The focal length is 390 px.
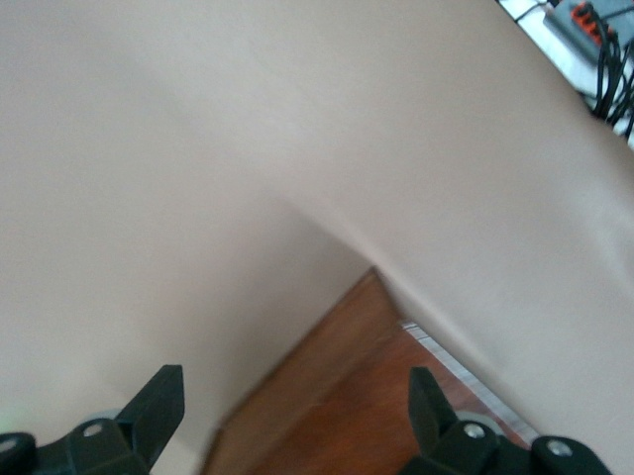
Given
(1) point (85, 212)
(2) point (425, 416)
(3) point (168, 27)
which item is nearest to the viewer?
(2) point (425, 416)

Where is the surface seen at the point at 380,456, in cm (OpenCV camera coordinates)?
(5.6, 19.9, 35.2)

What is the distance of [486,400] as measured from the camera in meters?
0.34

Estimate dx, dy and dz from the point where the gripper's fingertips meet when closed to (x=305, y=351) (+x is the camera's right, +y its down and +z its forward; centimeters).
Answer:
(-0.8, 8.0, 33.1)

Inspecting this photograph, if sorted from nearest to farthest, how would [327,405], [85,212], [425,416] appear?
[425,416] → [327,405] → [85,212]

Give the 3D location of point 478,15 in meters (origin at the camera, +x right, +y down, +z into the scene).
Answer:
(0.205, -0.292, 0.491)

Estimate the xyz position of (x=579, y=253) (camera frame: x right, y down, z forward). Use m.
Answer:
(0.365, 0.017, 0.537)

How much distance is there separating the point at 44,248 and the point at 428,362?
539mm

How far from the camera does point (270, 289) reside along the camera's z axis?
1.800 feet

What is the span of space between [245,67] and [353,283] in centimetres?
32.6

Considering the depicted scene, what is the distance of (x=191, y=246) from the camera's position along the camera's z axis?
0.54 metres

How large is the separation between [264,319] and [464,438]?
1.550 feet

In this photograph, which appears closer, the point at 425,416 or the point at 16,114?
the point at 425,416

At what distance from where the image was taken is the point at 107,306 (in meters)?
0.56

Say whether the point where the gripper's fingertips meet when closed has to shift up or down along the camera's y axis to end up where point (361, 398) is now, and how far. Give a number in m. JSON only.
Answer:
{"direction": "down", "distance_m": 0.079}

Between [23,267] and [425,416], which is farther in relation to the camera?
[23,267]

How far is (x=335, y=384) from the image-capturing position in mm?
344

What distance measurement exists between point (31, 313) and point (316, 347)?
429 millimetres

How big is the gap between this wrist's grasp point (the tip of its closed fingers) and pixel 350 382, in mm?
192

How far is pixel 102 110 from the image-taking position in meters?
0.51

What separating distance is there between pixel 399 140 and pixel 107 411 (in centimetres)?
58.1

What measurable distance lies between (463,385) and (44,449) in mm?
320

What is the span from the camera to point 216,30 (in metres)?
0.50

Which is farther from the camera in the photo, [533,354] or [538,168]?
[533,354]

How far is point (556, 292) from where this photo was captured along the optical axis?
54.6cm

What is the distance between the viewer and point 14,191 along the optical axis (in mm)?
530

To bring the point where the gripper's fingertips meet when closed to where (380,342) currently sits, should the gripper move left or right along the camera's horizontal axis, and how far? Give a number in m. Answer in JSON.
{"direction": "right", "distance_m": 0.064}
